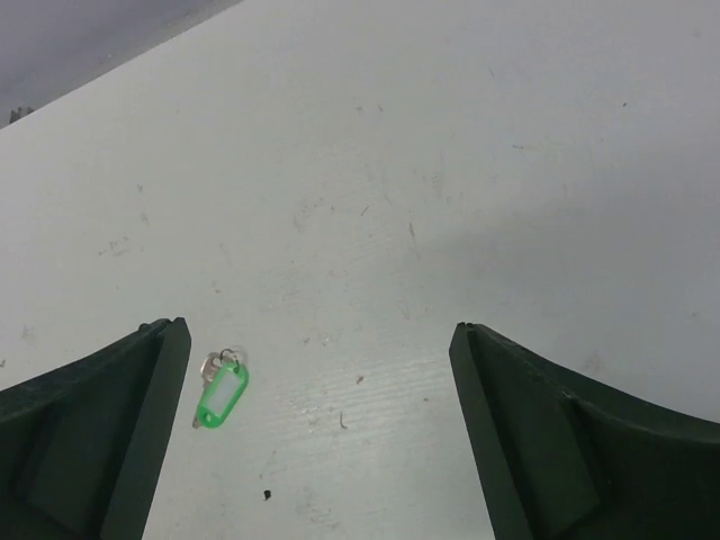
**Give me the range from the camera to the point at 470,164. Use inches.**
12.8

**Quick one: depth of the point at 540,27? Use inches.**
13.2

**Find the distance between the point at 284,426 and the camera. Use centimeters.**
31.6

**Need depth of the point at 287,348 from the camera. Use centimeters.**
33.1

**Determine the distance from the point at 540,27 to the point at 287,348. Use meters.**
0.277

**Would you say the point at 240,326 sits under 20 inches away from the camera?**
yes

